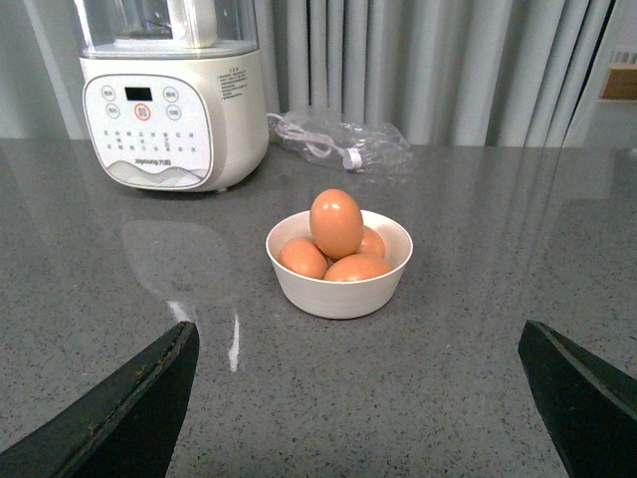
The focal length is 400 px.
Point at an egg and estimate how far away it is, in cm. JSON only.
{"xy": [334, 213], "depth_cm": 30.2}
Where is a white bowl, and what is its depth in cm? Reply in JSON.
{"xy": [325, 299], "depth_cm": 29.0}
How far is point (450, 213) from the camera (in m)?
0.474
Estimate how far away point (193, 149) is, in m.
0.454
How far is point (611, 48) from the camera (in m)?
0.611
